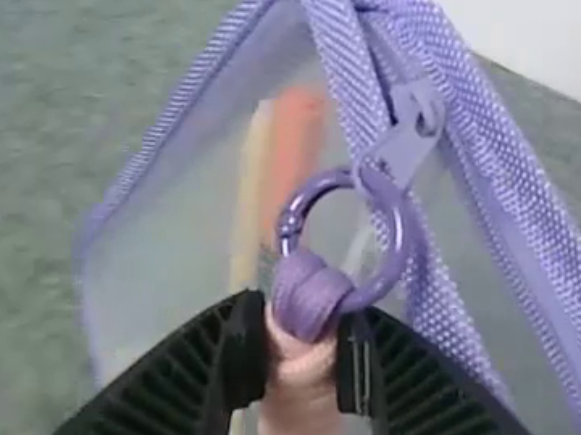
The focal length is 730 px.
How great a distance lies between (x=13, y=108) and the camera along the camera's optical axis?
1.302 feet

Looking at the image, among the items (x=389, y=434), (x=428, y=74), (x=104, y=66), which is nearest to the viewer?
(x=389, y=434)

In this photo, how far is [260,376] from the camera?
0.397 feet

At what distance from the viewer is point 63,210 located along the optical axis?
362 millimetres

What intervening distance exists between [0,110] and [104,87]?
0.053m

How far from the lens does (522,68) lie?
43.8 cm

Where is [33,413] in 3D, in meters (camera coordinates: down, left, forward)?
(0.078, 0.103, 0.309)

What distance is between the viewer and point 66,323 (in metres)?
0.331

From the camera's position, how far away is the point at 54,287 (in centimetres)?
34.0

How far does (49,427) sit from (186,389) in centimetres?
22.5

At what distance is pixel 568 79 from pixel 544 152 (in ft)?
0.199

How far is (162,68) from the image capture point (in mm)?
418

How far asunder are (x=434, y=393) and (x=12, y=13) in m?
0.410

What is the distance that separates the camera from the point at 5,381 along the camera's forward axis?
1.034ft

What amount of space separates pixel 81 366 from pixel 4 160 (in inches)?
4.78

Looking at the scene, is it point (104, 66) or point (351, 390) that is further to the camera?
point (104, 66)

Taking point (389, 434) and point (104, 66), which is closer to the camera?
point (389, 434)

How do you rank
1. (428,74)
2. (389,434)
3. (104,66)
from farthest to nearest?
(104,66), (428,74), (389,434)

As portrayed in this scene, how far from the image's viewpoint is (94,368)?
0.319 m

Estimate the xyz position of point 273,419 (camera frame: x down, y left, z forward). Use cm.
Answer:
(3.4, 0.3, 12.7)

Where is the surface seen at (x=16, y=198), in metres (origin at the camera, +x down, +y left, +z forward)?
(-0.009, 0.131, 0.365)

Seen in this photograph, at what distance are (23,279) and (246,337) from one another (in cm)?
25.2
